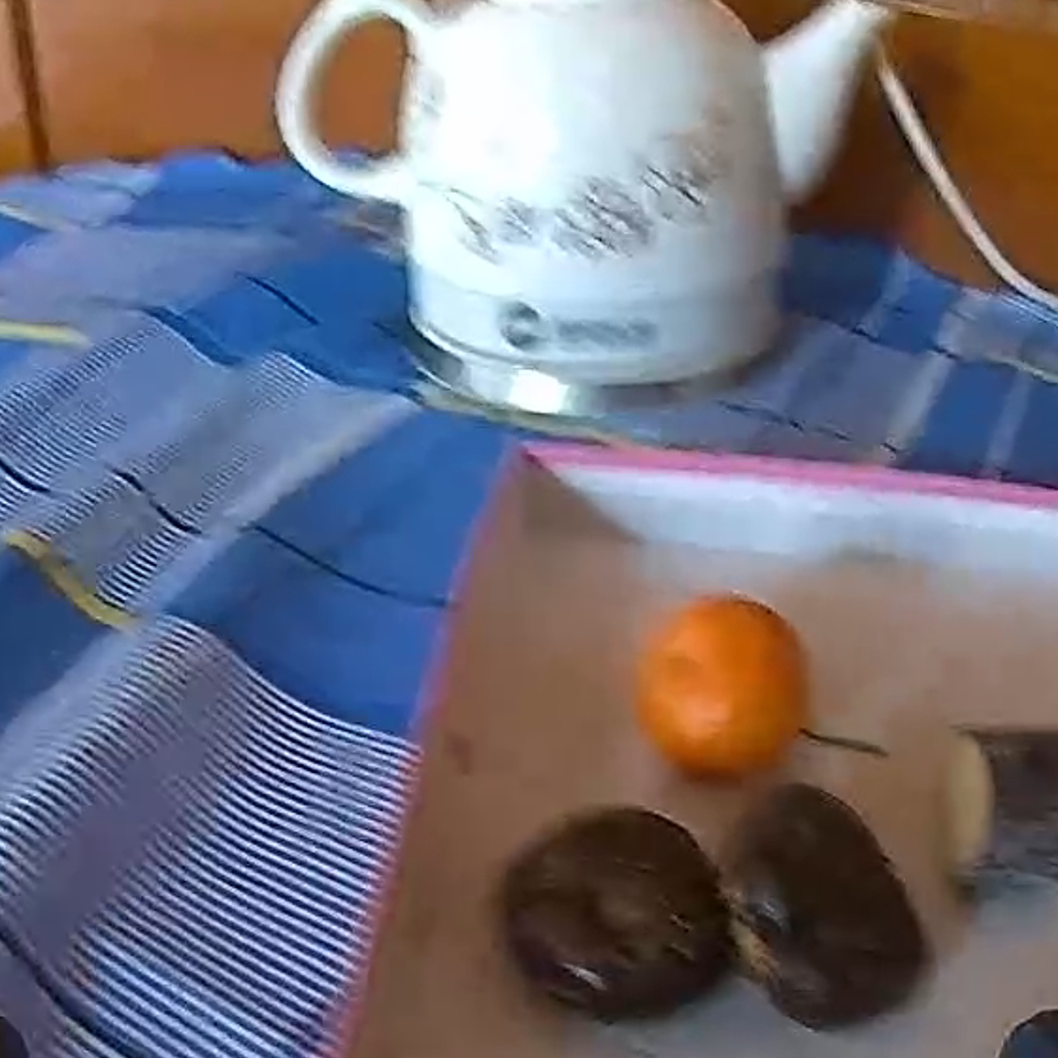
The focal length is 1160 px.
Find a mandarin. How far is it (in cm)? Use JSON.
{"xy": [719, 679], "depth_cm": 25.1}
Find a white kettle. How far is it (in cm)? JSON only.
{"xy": [583, 149], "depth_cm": 36.6}
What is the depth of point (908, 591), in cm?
32.7
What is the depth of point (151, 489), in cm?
37.4
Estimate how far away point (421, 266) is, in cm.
42.9
